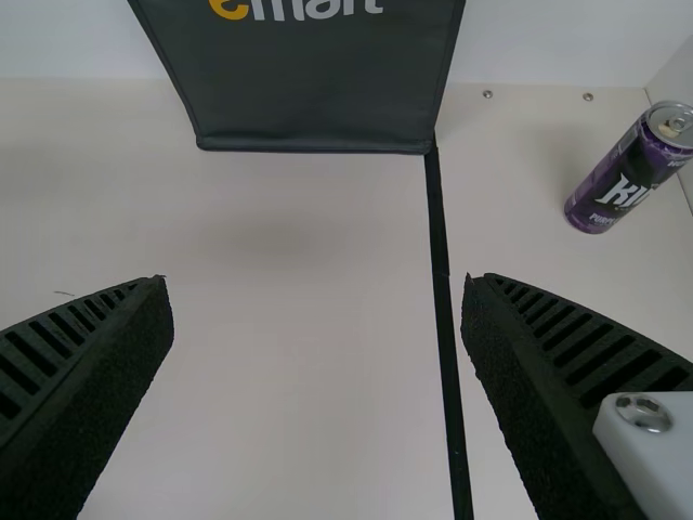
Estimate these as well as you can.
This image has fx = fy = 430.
Compute the depth of the purple can at pixel column 628, row 172 in camera coordinates. (in cm) Format: JSON
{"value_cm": 40.1}
Distance of the black strip at pixel column 442, row 259 from the lens in cm? Format: JSON
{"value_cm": 47.8}
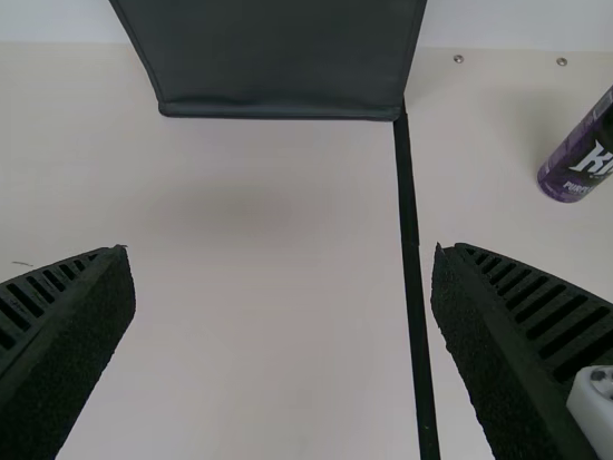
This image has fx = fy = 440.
Compute the depth of the purple can at pixel column 609, row 135 in camera coordinates. (in cm) Format: JSON
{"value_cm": 38.8}
Distance of the black strip at pixel column 411, row 253 from the lens in cm? Format: JSON
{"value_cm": 46.4}
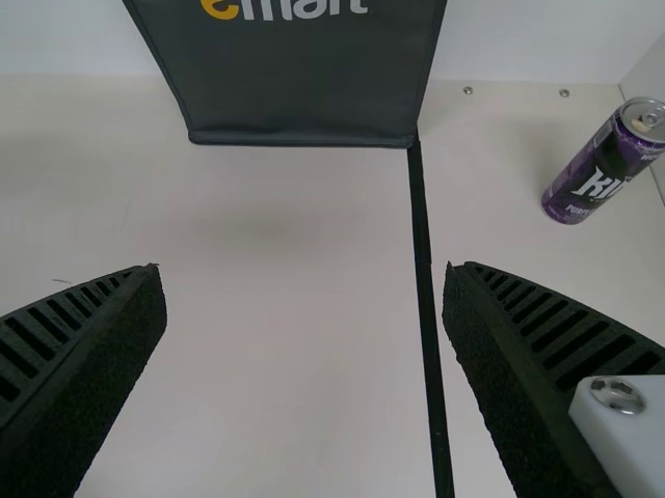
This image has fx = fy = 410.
Compute the depth of the dark bag at pixel column 301, row 93 in camera coordinates. (in cm) Format: JSON
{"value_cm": 46.5}
Distance of the point at column 322, row 479 from the lens in cm? Format: JSON
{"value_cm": 37.6}
